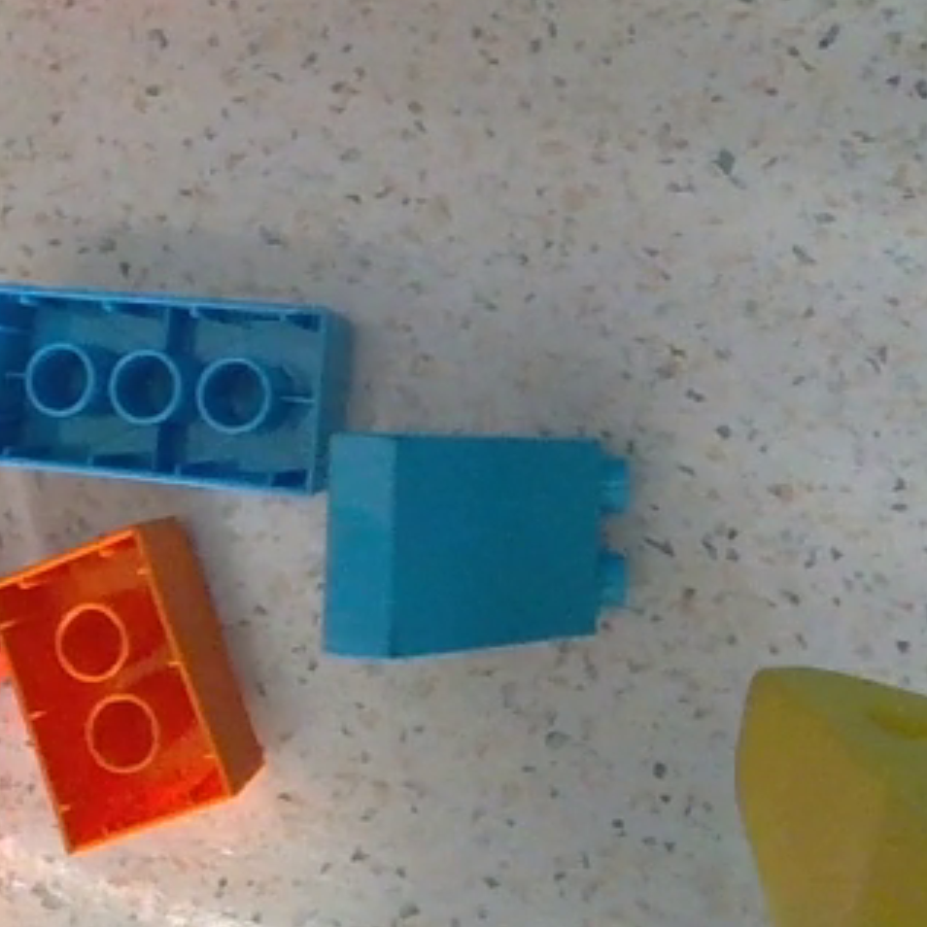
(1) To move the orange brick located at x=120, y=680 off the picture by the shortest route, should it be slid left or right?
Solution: left
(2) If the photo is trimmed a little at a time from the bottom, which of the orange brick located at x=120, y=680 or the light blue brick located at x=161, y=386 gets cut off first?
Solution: the orange brick
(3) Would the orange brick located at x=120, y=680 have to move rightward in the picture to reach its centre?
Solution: yes
